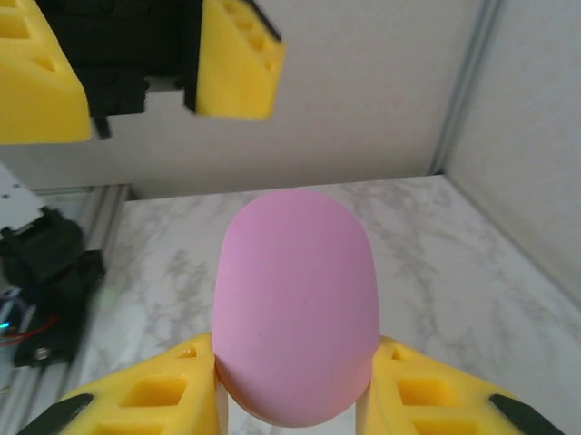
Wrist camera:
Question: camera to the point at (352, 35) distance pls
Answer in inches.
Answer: Close to 26.1 inches.

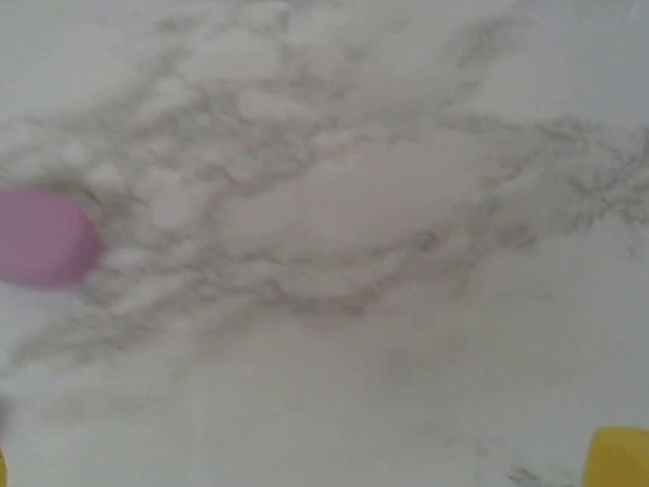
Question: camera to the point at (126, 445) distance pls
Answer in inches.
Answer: Close to 9.1 inches.

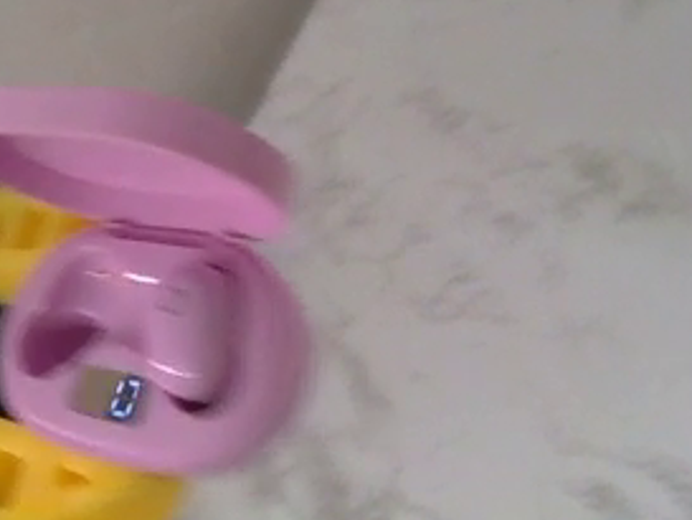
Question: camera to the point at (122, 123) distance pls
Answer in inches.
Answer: Close to 5.3 inches.

